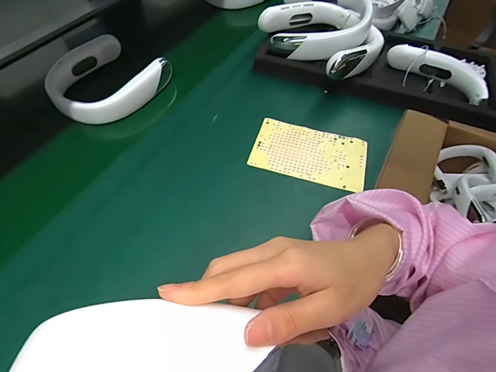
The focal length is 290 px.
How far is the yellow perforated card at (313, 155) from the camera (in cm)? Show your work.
Edge pixels: (255, 140), (365, 168)
Real size ≈ 19.1 cm
Apparent size = √((365 - 255)² + (168 - 140)²) = 114 px
Distance from the camera = focal length × real size / apparent size = 290 × 19.1 / 114 = 48.6 cm
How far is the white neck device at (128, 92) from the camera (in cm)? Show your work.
Edge pixels: (69, 118), (161, 57)
Real size ≈ 21.4 cm
Apparent size = √((161 - 69)² + (118 - 57)²) = 110 px
Distance from the camera = focal length × real size / apparent size = 290 × 21.4 / 110 = 56.4 cm
